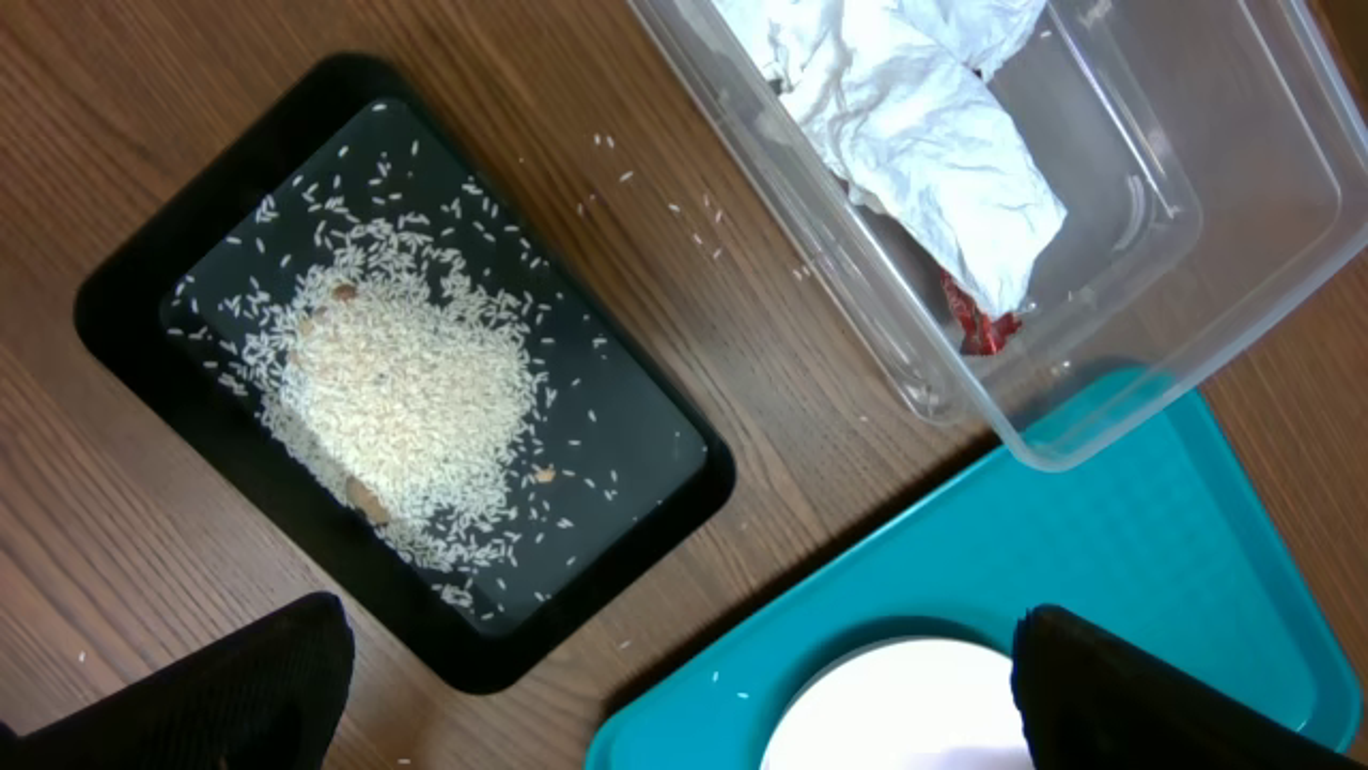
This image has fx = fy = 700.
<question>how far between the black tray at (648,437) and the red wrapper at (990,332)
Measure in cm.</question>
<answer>17.9 centimeters.</answer>
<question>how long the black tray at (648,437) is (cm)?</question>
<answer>28.4 centimeters.</answer>
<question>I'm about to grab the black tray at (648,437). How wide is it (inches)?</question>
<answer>7.4 inches.</answer>
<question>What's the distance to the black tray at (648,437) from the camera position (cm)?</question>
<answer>37.2 centimeters.</answer>
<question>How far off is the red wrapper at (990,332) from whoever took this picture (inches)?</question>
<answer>13.0 inches.</answer>
